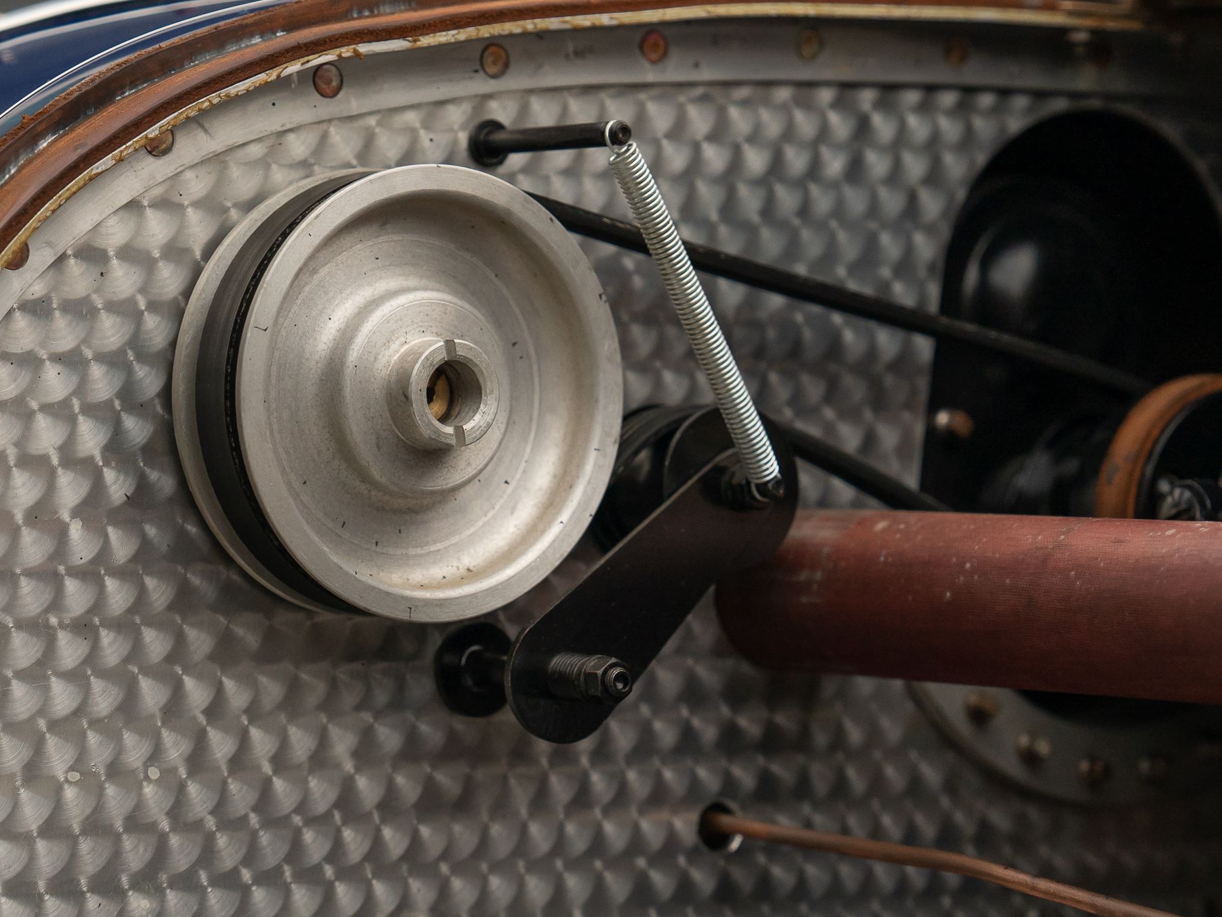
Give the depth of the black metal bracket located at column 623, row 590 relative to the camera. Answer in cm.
113
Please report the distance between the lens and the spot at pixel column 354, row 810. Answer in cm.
114
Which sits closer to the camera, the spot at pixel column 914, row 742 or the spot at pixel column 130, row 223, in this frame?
spot at pixel column 130, row 223
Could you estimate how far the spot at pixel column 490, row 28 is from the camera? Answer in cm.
117
